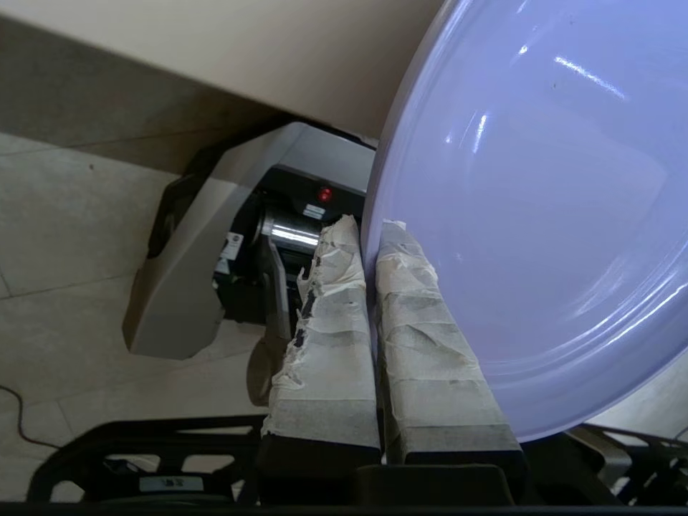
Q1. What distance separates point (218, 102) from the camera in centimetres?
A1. 100.6 cm

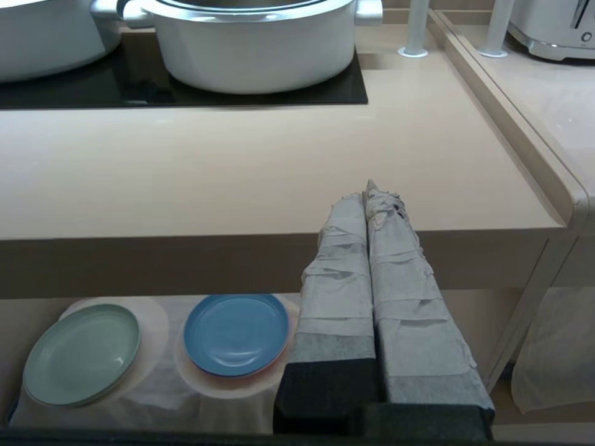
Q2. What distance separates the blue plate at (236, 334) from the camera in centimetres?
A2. 75.6 cm

